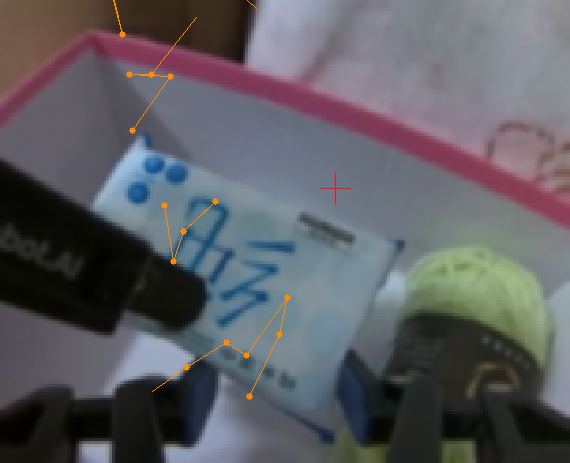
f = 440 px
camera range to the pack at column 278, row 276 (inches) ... 5.5
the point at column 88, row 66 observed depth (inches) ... 8.7
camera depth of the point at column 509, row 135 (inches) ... 7.3
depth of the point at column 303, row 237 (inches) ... 5.7
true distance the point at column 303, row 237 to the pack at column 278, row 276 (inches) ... 0.6
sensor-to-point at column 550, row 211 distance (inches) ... 6.9
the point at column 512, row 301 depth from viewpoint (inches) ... 7.1
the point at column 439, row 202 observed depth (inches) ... 8.0
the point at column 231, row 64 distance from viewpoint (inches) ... 7.7
